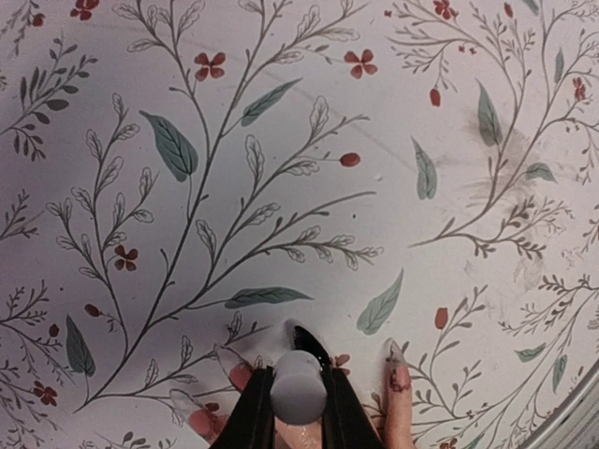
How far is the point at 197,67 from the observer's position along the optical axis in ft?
0.379

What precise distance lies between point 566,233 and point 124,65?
0.240 meters

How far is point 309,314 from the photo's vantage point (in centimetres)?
12.9

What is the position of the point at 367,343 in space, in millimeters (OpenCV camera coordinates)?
(31, 55, 132)

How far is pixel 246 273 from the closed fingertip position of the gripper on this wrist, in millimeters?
48

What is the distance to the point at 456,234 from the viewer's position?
0.131m

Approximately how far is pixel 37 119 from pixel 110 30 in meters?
0.054

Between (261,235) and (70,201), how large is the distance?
87mm

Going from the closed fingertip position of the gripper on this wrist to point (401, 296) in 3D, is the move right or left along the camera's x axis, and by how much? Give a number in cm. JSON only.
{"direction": "right", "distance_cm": 4.5}

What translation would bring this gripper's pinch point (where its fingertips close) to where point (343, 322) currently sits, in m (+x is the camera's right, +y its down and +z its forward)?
(0.019, -0.008, 0.037)

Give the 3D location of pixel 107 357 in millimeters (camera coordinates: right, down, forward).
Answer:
(-91, 66, 124)

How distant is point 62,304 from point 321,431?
0.132 metres

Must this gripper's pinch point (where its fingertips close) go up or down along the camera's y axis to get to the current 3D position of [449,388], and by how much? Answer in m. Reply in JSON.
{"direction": "down", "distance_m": 0.037}

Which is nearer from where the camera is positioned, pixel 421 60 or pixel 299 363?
pixel 299 363

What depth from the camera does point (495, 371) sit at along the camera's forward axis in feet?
0.463

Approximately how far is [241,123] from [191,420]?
127 mm

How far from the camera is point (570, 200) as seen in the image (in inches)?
5.31

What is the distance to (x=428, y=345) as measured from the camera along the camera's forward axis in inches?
5.32

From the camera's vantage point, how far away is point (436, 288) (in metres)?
0.132

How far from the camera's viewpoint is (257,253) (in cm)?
12.5

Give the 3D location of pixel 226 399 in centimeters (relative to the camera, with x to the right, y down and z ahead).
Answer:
(-3.3, 8.4, 13.0)

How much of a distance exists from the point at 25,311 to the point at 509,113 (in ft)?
0.867

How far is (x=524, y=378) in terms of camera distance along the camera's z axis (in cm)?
14.4

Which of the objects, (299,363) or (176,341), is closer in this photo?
(299,363)

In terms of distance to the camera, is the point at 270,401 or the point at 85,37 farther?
the point at 85,37
